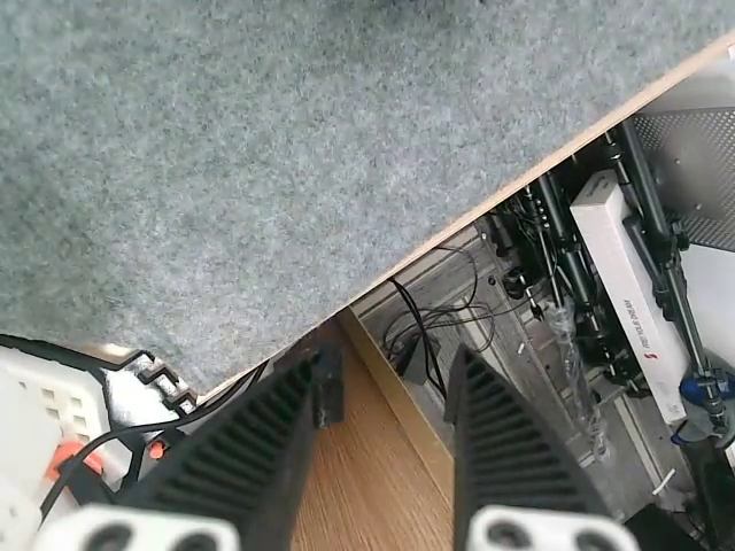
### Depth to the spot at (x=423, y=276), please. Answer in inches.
about 45 in

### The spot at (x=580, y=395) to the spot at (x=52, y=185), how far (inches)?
about 54 in

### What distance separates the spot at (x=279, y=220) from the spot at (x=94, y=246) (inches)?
about 3 in

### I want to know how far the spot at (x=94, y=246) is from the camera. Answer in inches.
about 9 in

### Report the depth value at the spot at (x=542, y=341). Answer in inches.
about 50 in

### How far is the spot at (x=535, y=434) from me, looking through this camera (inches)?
about 4 in

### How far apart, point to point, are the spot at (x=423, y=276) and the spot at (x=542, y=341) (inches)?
about 15 in

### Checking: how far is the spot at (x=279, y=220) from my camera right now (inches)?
about 9 in

